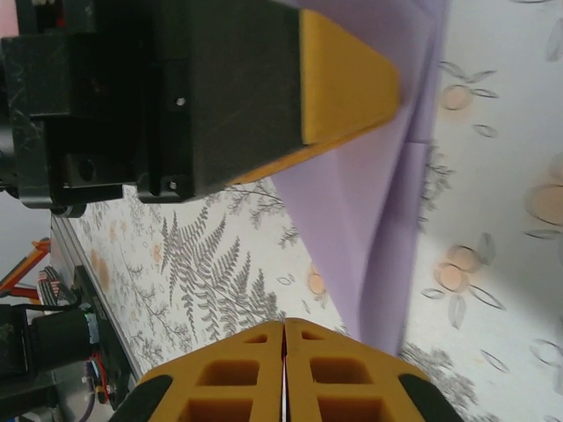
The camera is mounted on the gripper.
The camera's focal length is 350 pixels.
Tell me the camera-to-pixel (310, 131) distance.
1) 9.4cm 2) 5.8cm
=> 1
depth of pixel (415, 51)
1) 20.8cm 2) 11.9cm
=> 2
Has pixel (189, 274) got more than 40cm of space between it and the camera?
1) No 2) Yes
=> 1
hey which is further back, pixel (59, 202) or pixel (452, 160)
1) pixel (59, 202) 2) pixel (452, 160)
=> 2
